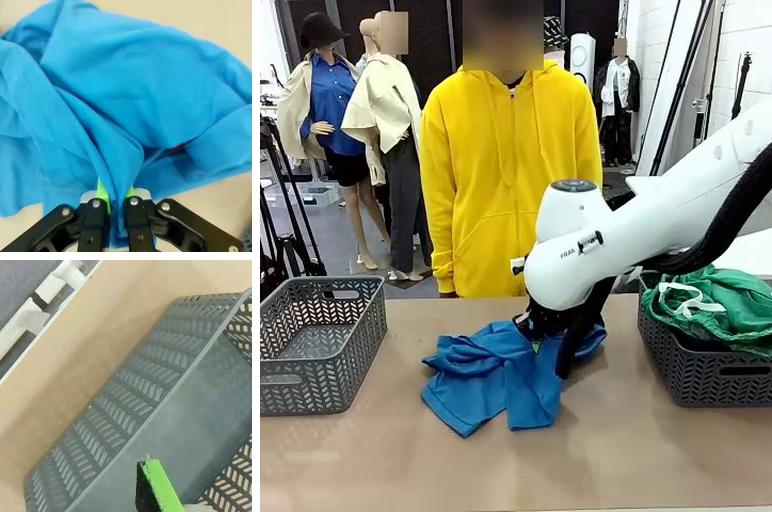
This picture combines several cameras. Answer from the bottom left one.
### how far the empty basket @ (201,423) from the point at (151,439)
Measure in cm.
6.6

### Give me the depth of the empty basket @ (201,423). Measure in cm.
47.3

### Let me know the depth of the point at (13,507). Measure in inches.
16.4

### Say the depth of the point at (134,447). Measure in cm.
44.6

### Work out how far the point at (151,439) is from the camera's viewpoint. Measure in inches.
17.8

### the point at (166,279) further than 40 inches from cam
No

